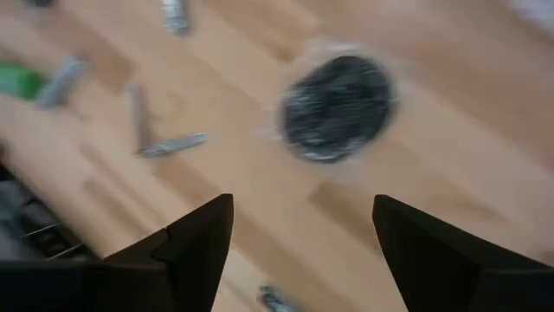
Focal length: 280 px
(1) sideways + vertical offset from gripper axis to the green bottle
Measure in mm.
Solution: 305 to the left, 25 up
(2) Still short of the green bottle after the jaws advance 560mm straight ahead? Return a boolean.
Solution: False
